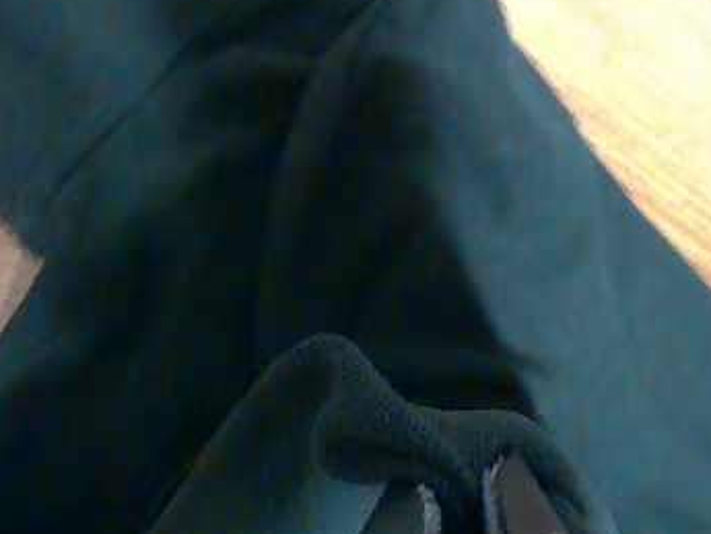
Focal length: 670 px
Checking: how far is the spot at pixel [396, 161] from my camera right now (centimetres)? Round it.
approximately 20 cm

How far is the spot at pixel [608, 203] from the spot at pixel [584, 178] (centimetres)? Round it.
approximately 2 cm

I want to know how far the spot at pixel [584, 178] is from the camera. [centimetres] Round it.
approximately 24 cm

